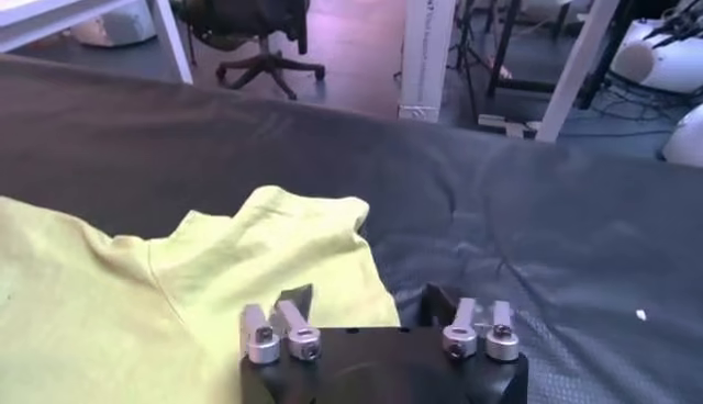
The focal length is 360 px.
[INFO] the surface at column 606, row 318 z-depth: 10.0 inches.
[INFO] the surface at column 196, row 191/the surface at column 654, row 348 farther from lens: The surface at column 196, row 191.
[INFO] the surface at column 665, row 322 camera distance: 9.8 inches.
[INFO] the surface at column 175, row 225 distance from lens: 14.0 inches.
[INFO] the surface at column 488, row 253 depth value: 12.2 inches.
